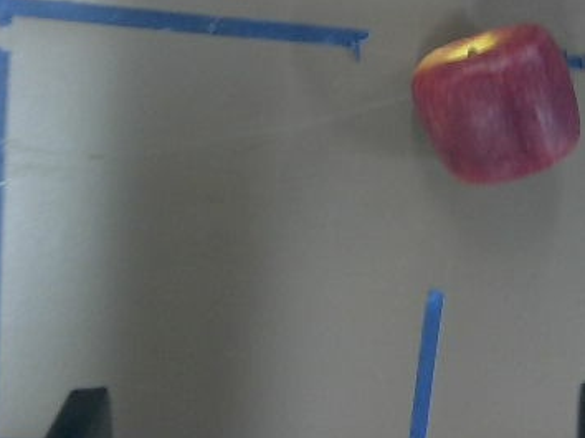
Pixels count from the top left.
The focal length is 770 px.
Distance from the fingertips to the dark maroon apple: 22 cm.
